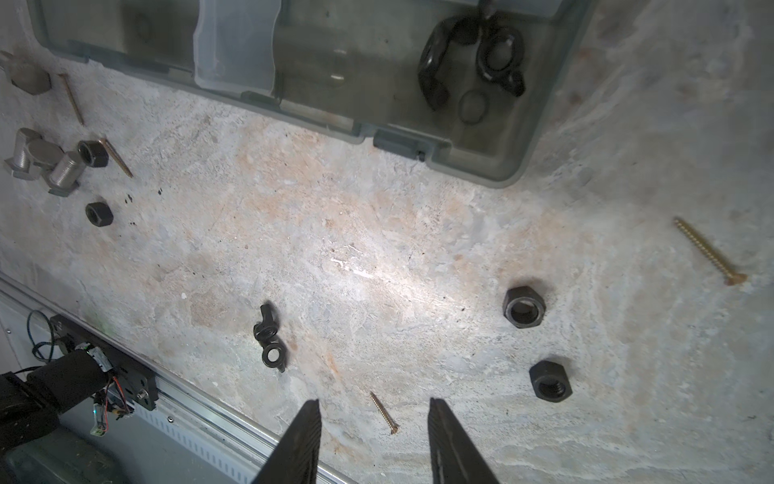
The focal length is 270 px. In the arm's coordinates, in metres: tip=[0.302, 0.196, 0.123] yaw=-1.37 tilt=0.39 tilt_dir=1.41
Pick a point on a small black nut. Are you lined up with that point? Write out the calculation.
Small black nut: at (552, 387)
Going straight down, the gripper lands at: (426, 287)
Offset right in the image ≈ 0.086 m
Offset up in the image ≈ -0.050 m
Image right, in the arm's axes = (cos(yaw), sin(yaw)) = (cos(-1.37), sin(-1.37)) = (0.199, -0.980)
Image up, in the arm's axes = (-sin(yaw), cos(yaw)) = (0.980, 0.199)
Move = offset right × image right + offset up × image up = 0.086 × (0.199, -0.980) + (-0.050) × (0.980, 0.199) = (-0.032, -0.094) m
Target = tip + move = (0.302, 0.196) + (-0.032, -0.094) = (0.270, 0.102) m
Distance to move = √((-0.032)² + (-0.094)²) = 0.099 m
Lined up (within 0.02 m)? 0.099 ≥ 0.02, so no
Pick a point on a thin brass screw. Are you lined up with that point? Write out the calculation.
Thin brass screw: at (63, 76)
Going straight down, the gripper lands at: (426, 287)
Offset right in the image ≈ -0.331 m
Offset up in the image ≈ 0.147 m
Image right, in the arm's axes = (cos(yaw), sin(yaw)) = (cos(-1.37), sin(-1.37)) = (0.199, -0.980)
Image up, in the arm's axes = (-sin(yaw), cos(yaw)) = (0.980, 0.199)
Move = offset right × image right + offset up × image up = -0.331 × (0.199, -0.980) + 0.147 × (0.980, 0.199) = (0.078, 0.354) m
Target = tip + move = (0.302, 0.196) + (0.078, 0.354) = (0.380, 0.550) m
Distance to move = √(0.078² + 0.354²) = 0.362 m
Lined up (within 0.02 m)? 0.362 ≥ 0.02, so no
